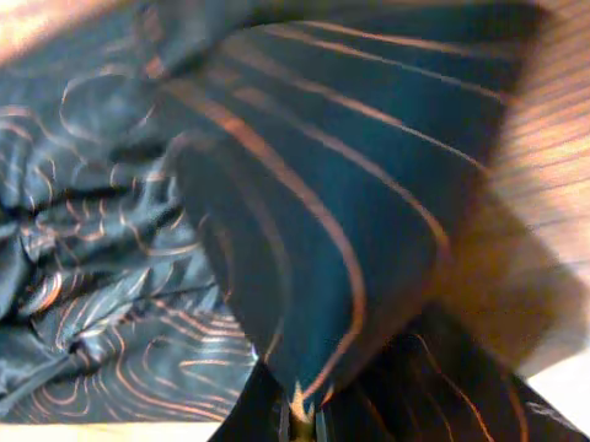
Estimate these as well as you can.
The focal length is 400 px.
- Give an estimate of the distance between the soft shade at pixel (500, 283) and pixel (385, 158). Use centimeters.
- about 7.0 cm
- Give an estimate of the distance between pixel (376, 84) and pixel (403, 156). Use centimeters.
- about 3.0 cm
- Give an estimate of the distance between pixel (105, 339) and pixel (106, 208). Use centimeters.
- about 10.0 cm
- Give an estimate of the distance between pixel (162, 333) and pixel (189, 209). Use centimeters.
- about 8.9 cm
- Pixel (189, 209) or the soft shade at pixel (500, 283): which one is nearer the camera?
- the soft shade at pixel (500, 283)
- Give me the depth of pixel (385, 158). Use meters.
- about 0.162 m
